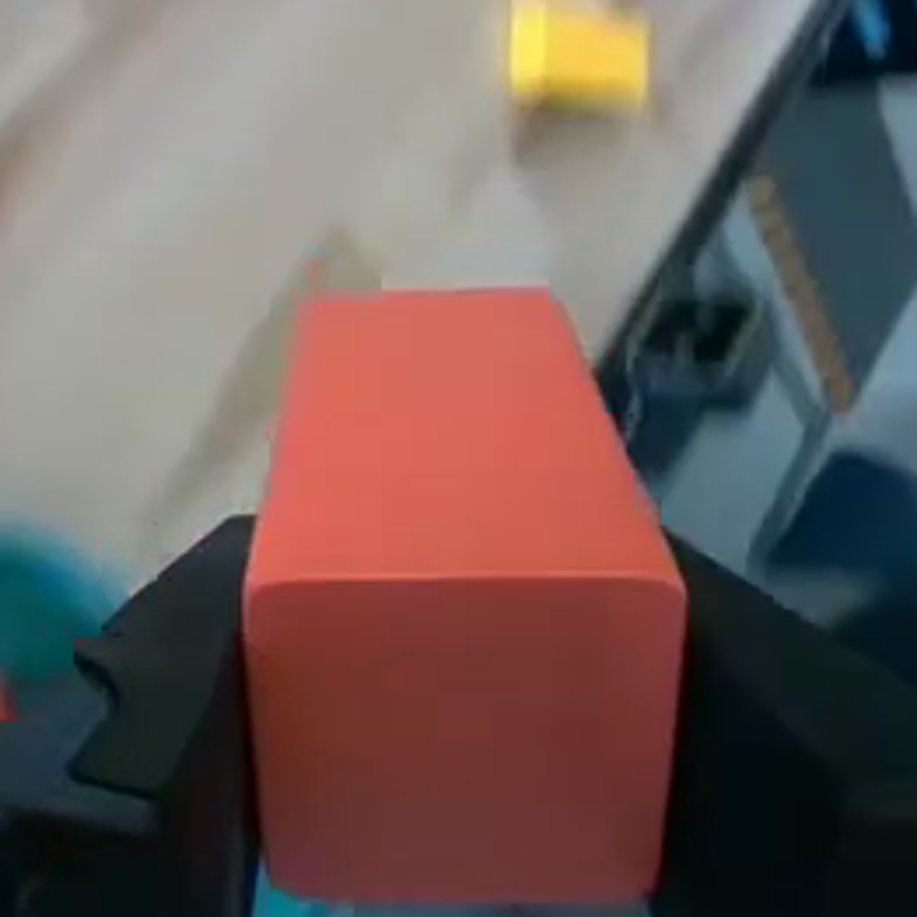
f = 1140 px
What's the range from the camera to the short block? I'd estimate 78mm.
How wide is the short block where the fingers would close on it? 30mm
